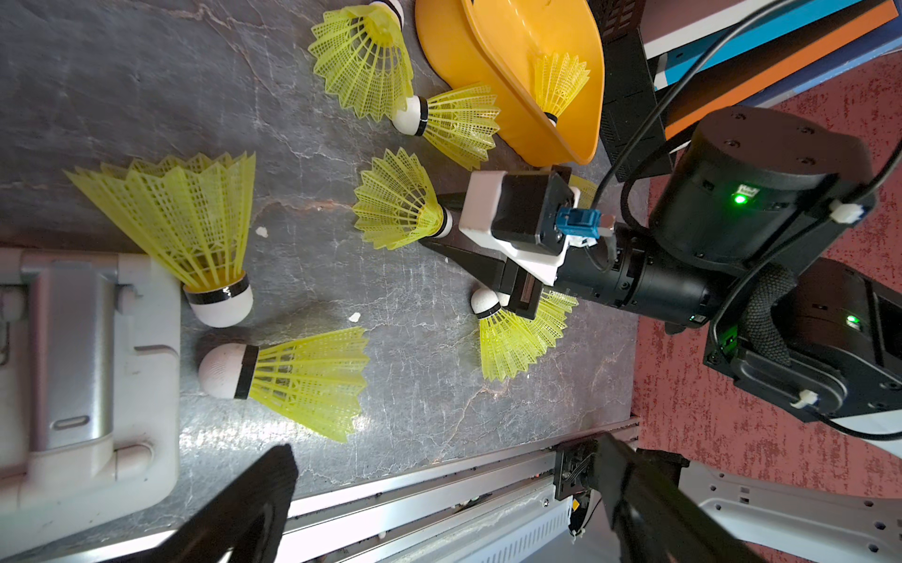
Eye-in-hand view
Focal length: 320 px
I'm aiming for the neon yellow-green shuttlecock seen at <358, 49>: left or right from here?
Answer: left
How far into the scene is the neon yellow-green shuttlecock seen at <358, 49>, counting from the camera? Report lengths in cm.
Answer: 22.2
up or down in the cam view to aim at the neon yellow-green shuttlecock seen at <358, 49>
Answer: up
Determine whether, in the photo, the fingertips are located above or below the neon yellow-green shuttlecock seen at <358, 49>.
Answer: below
